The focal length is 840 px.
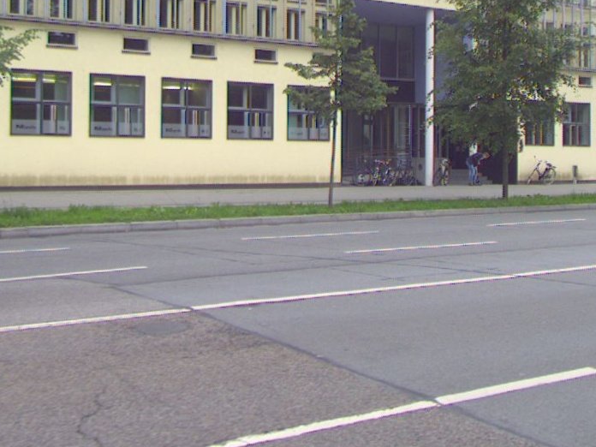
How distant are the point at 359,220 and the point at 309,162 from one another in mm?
14218

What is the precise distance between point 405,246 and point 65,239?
17.4ft

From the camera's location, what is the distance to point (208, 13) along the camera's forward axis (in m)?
28.2

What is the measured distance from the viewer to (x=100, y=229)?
15.1 m

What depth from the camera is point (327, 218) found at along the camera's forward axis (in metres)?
17.3

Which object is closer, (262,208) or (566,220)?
(566,220)

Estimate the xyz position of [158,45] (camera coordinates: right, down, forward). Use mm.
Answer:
(-4598, -5591, 27050)

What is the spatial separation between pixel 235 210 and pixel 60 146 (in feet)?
32.1

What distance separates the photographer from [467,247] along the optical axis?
38.0ft

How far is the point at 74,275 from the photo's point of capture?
9.20m

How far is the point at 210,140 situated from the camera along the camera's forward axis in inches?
1119

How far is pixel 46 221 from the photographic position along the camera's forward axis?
15.2 meters

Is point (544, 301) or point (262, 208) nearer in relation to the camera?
point (544, 301)

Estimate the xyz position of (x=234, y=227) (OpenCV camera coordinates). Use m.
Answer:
(-1.18, 0.06, 15.26)

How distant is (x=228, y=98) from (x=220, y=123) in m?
6.51

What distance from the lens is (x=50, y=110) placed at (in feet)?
83.3

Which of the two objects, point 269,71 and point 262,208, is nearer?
point 262,208

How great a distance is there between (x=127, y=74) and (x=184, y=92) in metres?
2.04

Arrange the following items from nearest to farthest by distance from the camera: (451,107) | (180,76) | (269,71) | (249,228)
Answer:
(249,228) < (451,107) < (180,76) < (269,71)

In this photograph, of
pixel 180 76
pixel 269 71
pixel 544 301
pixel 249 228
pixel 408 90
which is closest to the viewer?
pixel 544 301

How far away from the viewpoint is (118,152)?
26525 millimetres

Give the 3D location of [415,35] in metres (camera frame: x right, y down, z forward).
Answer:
(5.31, -8.25, 38.35)

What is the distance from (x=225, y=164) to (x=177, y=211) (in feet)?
38.6
